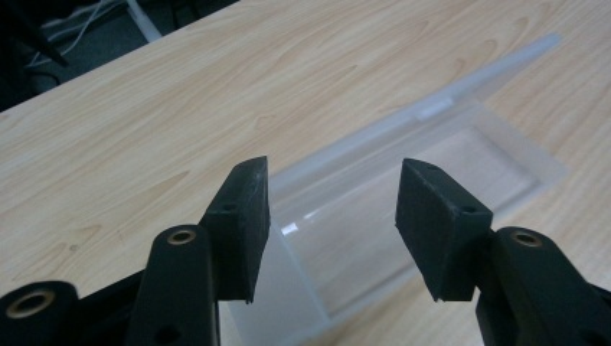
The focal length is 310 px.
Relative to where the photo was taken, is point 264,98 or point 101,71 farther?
point 101,71

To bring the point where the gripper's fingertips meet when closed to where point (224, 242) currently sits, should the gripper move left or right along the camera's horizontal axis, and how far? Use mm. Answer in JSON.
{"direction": "left", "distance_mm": 29}

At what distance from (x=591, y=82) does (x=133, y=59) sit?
426 millimetres

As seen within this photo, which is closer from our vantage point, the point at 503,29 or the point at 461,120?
the point at 461,120

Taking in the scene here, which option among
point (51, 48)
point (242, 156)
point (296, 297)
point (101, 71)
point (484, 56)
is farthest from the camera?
point (51, 48)

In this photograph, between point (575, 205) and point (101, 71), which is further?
point (101, 71)

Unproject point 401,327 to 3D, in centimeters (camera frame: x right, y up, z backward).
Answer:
(5.2, -8.4, -16.9)

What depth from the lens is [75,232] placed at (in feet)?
0.735

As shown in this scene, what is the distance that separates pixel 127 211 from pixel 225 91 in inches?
5.23

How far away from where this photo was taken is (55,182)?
0.252 m

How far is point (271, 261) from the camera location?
198 mm

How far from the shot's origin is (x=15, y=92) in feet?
3.893

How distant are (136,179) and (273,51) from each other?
177 mm

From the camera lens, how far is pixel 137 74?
319mm

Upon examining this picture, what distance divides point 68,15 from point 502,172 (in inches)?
79.04

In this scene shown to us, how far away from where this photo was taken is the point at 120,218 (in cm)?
22.7

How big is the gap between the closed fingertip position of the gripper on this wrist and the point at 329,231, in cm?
9.5

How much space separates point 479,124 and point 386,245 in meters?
0.123

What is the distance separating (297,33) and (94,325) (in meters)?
0.321

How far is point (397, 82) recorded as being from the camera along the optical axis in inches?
10.67

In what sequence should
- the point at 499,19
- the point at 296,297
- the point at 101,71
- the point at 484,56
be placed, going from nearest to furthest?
1. the point at 296,297
2. the point at 484,56
3. the point at 499,19
4. the point at 101,71

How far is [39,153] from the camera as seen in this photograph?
27.2cm

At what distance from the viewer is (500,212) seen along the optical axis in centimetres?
19.8

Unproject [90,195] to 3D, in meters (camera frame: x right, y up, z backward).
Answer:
(-0.167, -0.017, -0.241)

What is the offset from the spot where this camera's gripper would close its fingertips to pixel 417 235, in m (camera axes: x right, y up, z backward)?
(0.023, -0.011, 0.022)

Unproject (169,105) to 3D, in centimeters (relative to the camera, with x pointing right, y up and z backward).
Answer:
(-12.6, 6.2, -28.7)

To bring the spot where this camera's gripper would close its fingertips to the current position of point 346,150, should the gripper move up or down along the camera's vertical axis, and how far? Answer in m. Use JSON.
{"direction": "up", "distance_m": 0.024}
